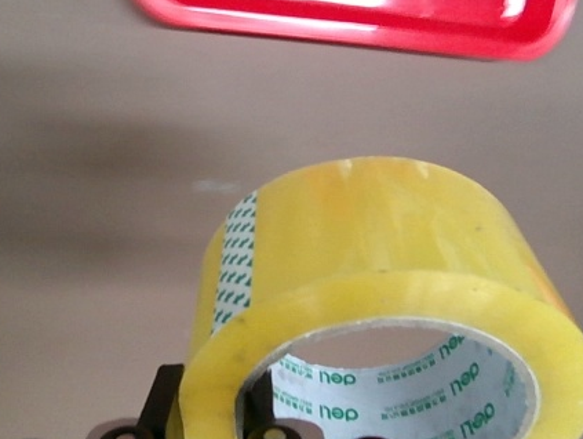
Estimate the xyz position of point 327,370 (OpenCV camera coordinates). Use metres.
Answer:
(0.013, 0.056, 0.202)

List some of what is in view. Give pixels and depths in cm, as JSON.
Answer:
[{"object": "white printed core", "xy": [437, 403], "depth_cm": 18.4}]

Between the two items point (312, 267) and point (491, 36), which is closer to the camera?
point (312, 267)

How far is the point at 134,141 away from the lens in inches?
14.93

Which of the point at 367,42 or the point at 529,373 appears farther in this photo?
the point at 367,42

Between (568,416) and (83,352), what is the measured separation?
37.6 cm

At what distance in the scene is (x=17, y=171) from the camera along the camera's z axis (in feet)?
1.188

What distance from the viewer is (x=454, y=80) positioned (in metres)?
0.437

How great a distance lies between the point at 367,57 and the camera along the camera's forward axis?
1.340ft

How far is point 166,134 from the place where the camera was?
384mm

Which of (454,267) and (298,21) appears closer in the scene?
(454,267)

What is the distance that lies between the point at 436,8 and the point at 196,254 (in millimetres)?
266

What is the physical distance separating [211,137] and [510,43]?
24.1 centimetres

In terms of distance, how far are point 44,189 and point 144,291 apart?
0.112 m

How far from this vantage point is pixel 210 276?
148mm

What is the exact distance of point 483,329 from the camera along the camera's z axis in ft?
0.409

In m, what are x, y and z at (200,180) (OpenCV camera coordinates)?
(-0.070, -0.030, 0.405)

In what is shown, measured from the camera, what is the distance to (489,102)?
0.455m
